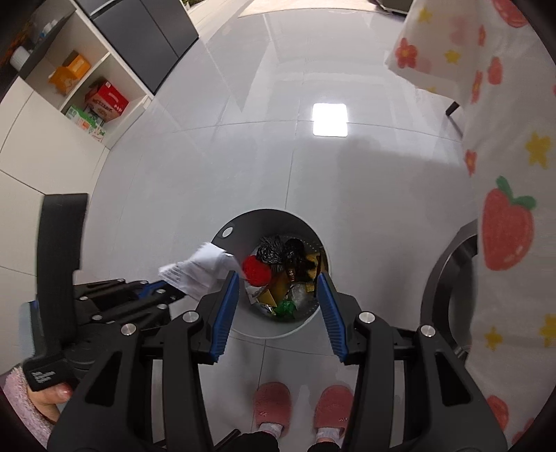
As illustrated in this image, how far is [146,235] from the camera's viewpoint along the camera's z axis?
44.4 centimetres

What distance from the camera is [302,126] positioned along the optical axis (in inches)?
16.58

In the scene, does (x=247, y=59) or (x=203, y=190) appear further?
(x=247, y=59)

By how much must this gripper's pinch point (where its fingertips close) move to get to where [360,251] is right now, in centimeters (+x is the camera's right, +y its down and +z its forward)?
(13.5, 0.9, 20.1)

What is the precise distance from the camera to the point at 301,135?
1.360 feet

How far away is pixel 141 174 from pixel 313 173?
47.2 cm

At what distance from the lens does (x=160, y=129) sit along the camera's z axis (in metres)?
0.540

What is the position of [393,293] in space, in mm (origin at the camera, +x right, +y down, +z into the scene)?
(190, 116, 303)

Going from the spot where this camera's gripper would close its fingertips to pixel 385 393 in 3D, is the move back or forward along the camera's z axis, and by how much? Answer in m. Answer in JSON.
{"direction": "back", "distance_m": 0.090}

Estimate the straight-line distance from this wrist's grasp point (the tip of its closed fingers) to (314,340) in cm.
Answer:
23.4

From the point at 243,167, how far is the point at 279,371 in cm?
39.2

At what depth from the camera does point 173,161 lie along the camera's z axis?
19.06 inches

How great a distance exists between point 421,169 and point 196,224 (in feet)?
1.525

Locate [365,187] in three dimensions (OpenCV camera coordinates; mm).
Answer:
(156, -64, 356)

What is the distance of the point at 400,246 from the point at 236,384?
37.9 centimetres

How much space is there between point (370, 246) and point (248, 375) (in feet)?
1.013

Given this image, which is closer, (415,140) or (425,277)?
(425,277)

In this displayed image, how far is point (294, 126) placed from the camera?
42.6 cm

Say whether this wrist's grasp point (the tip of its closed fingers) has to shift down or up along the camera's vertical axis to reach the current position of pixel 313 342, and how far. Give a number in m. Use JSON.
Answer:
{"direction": "down", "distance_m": 0.153}

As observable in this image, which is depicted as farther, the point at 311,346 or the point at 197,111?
the point at 197,111

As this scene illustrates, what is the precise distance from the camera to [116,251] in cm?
45.9

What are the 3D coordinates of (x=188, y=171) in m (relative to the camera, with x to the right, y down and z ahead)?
(-0.209, -0.123, 0.462)

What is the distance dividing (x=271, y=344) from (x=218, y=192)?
0.306 metres

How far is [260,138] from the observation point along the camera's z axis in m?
0.437

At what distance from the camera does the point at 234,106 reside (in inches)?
19.19

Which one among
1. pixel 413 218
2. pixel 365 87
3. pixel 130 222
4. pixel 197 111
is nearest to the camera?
pixel 413 218

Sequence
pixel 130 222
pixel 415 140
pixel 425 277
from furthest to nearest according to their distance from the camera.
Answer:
pixel 130 222 > pixel 415 140 > pixel 425 277
